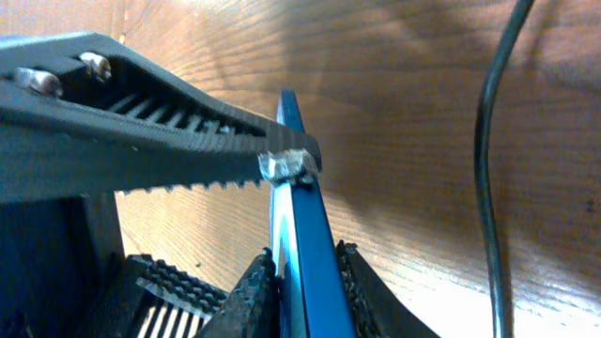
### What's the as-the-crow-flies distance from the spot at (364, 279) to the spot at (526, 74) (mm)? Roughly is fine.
101

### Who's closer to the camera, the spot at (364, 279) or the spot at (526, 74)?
spot at (364, 279)

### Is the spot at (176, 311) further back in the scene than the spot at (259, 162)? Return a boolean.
True

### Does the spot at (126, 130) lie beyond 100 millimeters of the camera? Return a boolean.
False

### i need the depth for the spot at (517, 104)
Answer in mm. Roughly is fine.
115

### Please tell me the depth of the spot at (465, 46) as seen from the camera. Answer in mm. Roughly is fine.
130

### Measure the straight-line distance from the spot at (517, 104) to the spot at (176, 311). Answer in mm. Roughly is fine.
159

